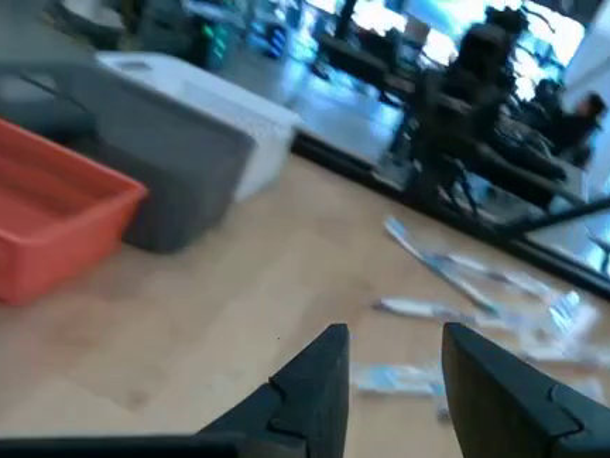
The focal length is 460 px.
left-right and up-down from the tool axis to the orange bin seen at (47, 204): 24.0 centimetres left and 2.2 centimetres down.
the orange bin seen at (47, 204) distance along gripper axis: 23.7 centimetres.
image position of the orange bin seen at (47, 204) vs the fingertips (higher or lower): Higher.
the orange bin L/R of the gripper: Left.
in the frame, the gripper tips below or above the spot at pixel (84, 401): Above.
